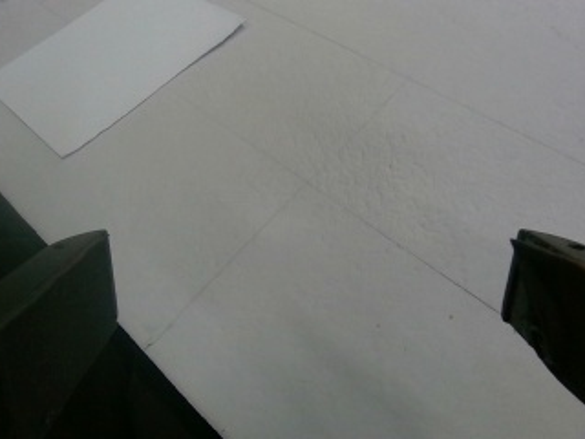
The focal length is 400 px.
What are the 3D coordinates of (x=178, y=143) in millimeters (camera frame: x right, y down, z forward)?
(-63, -42, 217)

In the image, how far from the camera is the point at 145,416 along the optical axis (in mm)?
153

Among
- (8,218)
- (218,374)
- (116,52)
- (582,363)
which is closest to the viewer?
(582,363)

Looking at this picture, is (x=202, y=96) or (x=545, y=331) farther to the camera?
(x=202, y=96)

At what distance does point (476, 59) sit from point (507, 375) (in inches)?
6.93

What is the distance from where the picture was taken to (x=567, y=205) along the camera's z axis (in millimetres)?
191

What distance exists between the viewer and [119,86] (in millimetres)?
239

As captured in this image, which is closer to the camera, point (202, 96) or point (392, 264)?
point (392, 264)

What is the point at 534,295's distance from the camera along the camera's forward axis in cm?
8.6

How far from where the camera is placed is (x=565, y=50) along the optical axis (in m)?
0.24

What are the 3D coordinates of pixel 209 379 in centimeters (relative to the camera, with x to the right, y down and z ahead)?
(-3.4, 6.5, 15.9)

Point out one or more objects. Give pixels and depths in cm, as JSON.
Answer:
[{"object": "paper", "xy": [110, 63], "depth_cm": 25.0}]

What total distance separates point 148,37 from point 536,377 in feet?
0.93

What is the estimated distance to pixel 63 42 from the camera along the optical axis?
0.26 m

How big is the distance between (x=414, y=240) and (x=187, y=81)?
16.2 centimetres

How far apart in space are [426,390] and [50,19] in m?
0.33

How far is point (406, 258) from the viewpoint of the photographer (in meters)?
0.18

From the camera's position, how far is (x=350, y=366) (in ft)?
0.53
